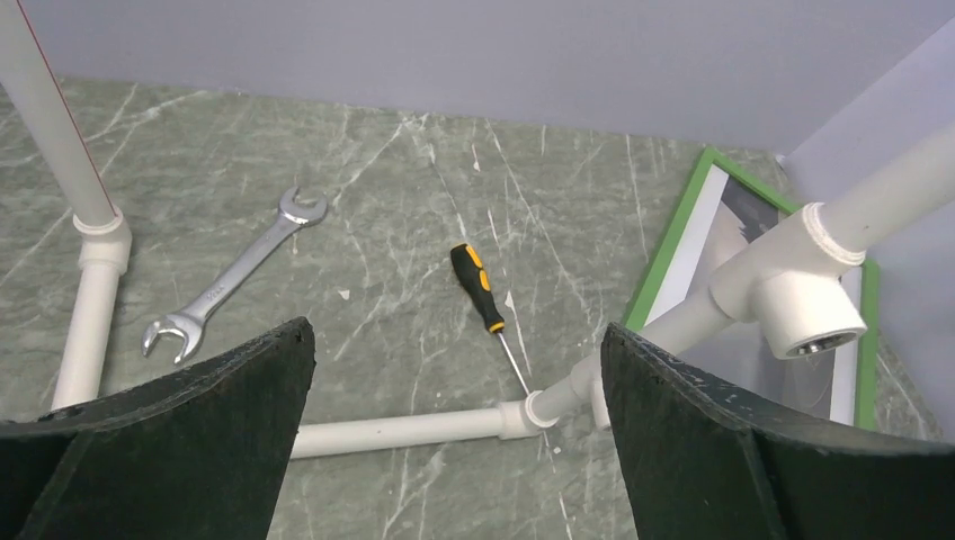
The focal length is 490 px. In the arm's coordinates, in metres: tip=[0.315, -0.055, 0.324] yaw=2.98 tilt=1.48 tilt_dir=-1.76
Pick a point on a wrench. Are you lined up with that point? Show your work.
Wrench: at (231, 276)
Spot straight below the gripper: (351, 495)
Error right in the image ≈ -0.140 m
Error up in the image ≈ 0.179 m
Image right, in the arm's axes = (cos(yaw), sin(yaw)) = (cos(2.98), sin(2.98)) = (-0.987, 0.161)
Image up, in the arm's axes = (-sin(yaw), cos(yaw)) = (-0.161, -0.987)
Move = error right * image right + error up * image up = -0.140 * (-0.987, 0.161) + 0.179 * (-0.161, -0.987) = (0.109, -0.199) m
Goal = tip + move = (0.315, -0.055) + (0.109, -0.199) = (0.424, -0.254) m
Length of the move = sqrt(0.109^2 + (-0.199)^2) = 0.227 m
Lined up (within 0.02 m)? 0.227 >= 0.02, so no
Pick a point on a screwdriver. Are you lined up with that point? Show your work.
Screwdriver: at (479, 289)
Spot straight below the gripper: (351, 495)
Error right in the image ≈ 0.098 m
Error up in the image ≈ 0.202 m
Image right, in the arm's axes = (cos(yaw), sin(yaw)) = (cos(2.98), sin(2.98)) = (-0.987, 0.161)
Image up, in the arm's axes = (-sin(yaw), cos(yaw)) = (-0.161, -0.987)
Move = error right * image right + error up * image up = 0.098 * (-0.987, 0.161) + 0.202 * (-0.161, -0.987) = (-0.129, -0.184) m
Goal = tip + move = (0.315, -0.055) + (-0.129, -0.184) = (0.186, -0.239) m
Length of the move = sqrt((-0.129)^2 + (-0.184)^2) = 0.225 m
Lined up (within 0.02 m)? 0.225 >= 0.02, so no
